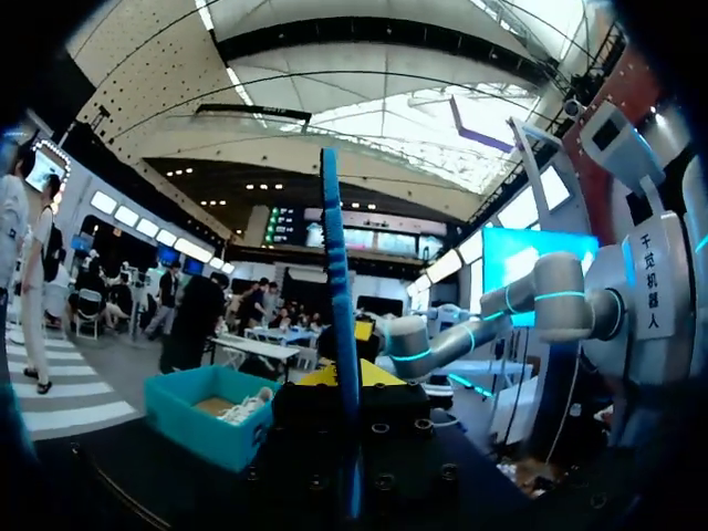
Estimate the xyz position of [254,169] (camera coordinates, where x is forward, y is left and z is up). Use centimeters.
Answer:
(572.6, 270.2, 283.7)

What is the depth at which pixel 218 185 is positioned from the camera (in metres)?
6.238

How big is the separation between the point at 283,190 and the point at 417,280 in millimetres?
4971

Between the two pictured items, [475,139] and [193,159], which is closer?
[475,139]

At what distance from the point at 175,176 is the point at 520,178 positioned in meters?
9.410

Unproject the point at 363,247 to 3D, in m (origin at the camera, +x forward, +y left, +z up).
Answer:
(6.986, -0.355, 0.714)

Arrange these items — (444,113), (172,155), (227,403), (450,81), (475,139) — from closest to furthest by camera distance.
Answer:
1. (227,403)
2. (475,139)
3. (450,81)
4. (444,113)
5. (172,155)

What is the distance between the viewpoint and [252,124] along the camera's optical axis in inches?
188.19

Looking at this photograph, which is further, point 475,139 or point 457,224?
point 457,224

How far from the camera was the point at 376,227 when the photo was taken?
6922mm

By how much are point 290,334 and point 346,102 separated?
500.8 centimetres

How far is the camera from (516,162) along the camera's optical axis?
11.749 ft

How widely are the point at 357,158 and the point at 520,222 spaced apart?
4.022 m

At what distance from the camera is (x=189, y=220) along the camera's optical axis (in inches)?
251.05

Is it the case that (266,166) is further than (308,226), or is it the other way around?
(308,226)

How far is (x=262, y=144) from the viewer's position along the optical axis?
16.602 ft

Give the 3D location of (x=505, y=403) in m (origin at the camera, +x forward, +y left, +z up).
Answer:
(1.417, -1.288, -1.109)

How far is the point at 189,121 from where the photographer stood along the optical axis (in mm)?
4412

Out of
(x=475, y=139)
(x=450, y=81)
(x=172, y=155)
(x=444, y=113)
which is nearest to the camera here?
(x=475, y=139)

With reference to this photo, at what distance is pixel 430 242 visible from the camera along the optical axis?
6776 mm

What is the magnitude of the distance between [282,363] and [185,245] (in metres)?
6.045

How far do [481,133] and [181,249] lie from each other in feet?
25.298

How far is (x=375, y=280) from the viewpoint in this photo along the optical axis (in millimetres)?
7179
